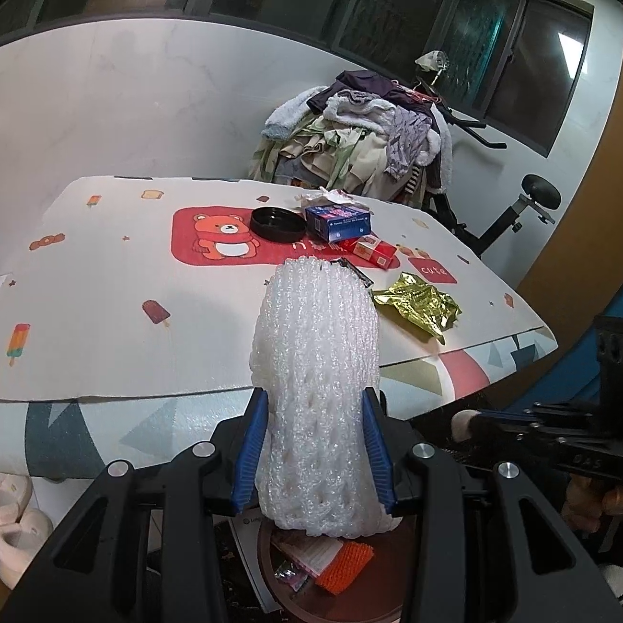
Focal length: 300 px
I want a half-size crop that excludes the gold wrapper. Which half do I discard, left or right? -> right
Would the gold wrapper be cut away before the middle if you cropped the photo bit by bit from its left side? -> no
